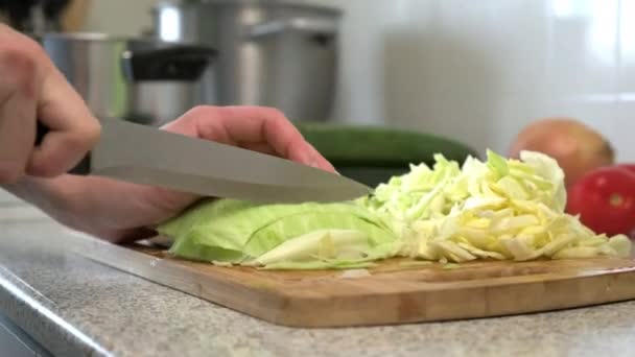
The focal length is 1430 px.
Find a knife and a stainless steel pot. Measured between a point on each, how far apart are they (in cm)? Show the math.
Knife: at (205, 168), depth ~ 90.4 cm
Stainless steel pot: at (130, 73), depth ~ 138.4 cm
Offset across the image ~ 14.5 cm
Depth offset = 138.4 - 90.4 = 48.0 cm
Distance = sqrt(offset across the image**2 + depth offset**2) = sqrt(14.5**2 + 48.0**2) = 50.1 cm
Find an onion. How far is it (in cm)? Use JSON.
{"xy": [565, 145], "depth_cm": 120.1}
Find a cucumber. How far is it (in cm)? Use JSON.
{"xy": [379, 145], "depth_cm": 128.5}
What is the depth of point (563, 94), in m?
1.36
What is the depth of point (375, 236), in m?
0.93
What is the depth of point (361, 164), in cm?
127.7
